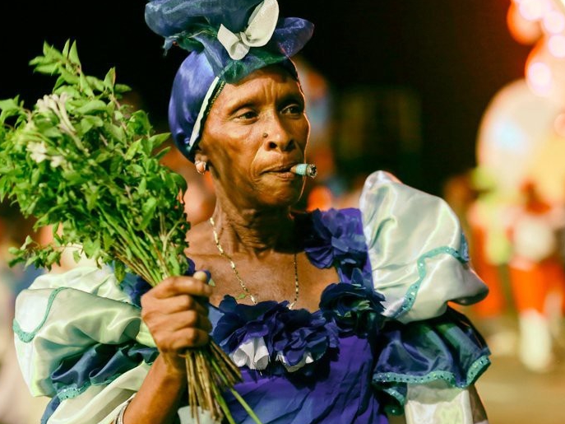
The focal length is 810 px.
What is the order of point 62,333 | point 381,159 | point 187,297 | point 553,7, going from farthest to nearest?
point 381,159 > point 553,7 > point 62,333 > point 187,297

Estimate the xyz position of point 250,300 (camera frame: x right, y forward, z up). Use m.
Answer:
(-0.07, 1.85, -0.20)

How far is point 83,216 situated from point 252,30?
56 centimetres

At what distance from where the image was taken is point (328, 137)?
13755mm

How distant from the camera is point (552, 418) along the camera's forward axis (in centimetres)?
598

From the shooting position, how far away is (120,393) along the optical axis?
5.60 ft

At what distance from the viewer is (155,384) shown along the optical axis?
1.52 m

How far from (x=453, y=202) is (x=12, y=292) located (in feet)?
18.5

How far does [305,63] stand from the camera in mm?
12594

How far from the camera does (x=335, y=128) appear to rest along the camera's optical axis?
44.8 feet

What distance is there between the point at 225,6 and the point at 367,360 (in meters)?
0.82

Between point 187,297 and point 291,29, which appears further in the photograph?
point 291,29

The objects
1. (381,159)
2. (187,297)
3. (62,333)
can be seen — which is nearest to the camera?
(187,297)

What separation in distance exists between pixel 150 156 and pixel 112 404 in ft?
1.74

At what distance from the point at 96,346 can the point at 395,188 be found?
0.77 m

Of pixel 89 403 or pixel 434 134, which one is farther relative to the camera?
pixel 434 134

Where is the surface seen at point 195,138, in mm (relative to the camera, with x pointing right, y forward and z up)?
(-201, 1883, 169)

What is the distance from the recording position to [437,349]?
1.77 m

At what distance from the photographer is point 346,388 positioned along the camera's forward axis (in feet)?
5.68

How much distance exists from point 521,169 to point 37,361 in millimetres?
11108

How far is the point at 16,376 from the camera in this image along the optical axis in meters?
6.67

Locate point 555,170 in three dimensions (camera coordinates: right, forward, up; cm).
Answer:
(396, 1171, 60)

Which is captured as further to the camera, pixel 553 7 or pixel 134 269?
pixel 553 7
